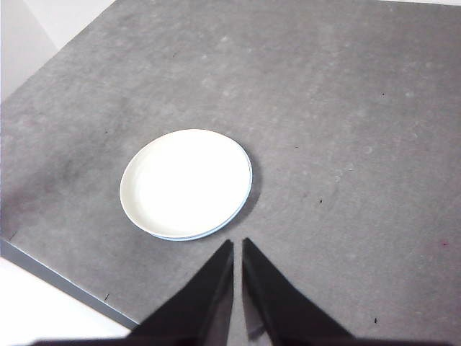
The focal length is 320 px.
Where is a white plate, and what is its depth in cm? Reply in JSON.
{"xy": [186, 183], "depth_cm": 52.1}
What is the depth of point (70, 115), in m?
0.681
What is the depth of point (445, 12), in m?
0.652
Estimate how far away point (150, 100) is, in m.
0.663
